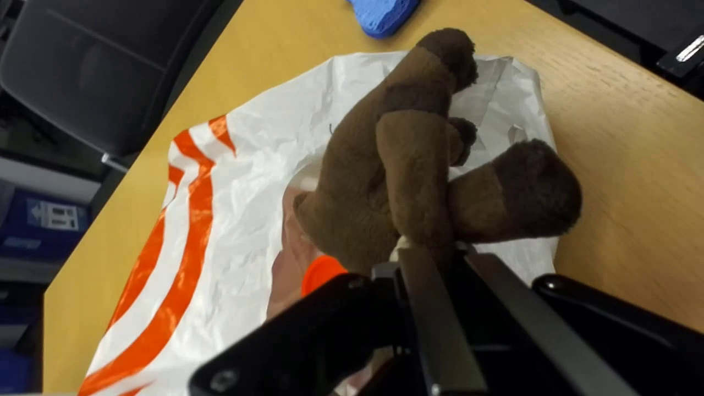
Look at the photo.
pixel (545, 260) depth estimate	250mm.
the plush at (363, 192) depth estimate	162mm.
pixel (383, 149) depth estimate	142mm.
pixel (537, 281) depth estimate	126mm.
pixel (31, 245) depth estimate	3376mm.
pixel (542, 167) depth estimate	114mm.
